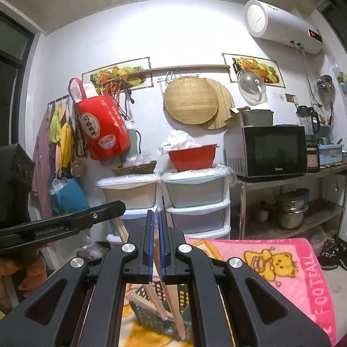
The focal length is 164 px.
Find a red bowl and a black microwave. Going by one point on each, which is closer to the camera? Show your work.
Red bowl: at (192, 158), depth: about 80.3 cm
Black microwave: at (267, 150), depth: about 67.9 cm
Depths: 67.9 < 80.3
Closer to the camera: black microwave
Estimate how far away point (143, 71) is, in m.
1.043
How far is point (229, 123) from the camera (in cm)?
91.8
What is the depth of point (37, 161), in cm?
109.3
